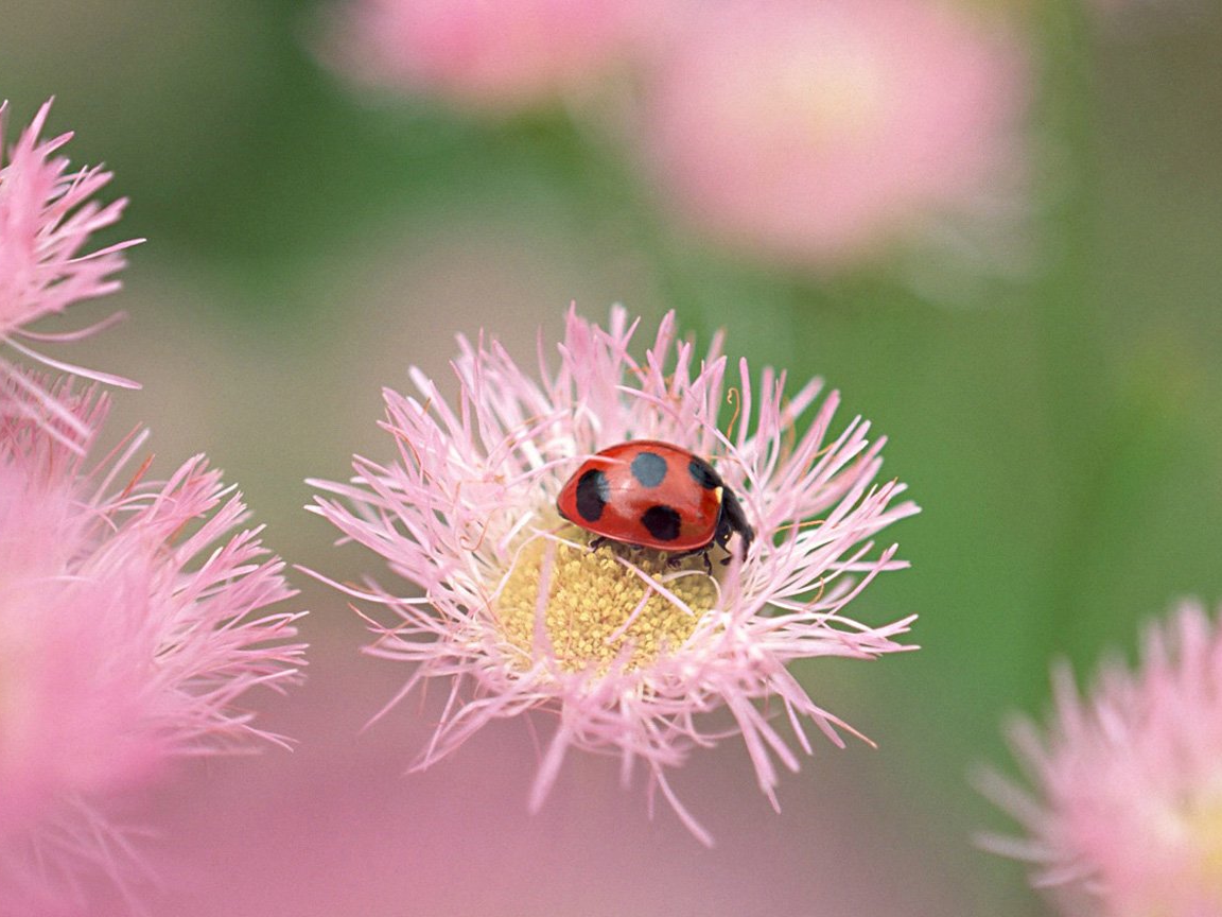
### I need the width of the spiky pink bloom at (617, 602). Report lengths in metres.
0.02

